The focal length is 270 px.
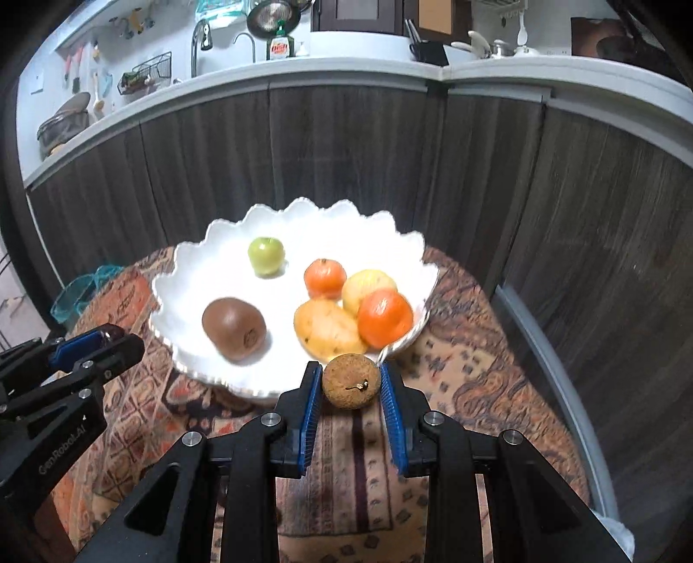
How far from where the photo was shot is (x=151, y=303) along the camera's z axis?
0.288 m

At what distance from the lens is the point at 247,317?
0.211 meters

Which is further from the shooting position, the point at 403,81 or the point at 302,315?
the point at 403,81

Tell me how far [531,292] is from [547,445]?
25.8 cm

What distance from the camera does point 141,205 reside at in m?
0.619

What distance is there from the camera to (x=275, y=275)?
0.324m

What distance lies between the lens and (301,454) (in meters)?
0.063

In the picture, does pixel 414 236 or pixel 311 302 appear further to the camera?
pixel 414 236

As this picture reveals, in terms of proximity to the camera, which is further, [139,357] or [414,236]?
[414,236]

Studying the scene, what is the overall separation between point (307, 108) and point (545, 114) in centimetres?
52.6

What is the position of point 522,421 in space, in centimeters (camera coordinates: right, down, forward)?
(15.2, 10.9, 18.2)

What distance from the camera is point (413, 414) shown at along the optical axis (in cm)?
7.9

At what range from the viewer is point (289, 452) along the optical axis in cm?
6.4

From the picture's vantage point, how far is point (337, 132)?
1.907 ft

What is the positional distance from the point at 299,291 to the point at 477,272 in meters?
0.378

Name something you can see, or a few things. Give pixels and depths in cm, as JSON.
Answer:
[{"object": "rough brown fruit", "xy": [351, 381], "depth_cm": 10.5}]

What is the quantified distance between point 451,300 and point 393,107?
1.765ft

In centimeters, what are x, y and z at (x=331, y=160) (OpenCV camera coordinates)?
(-5.0, -35.9, 62.9)
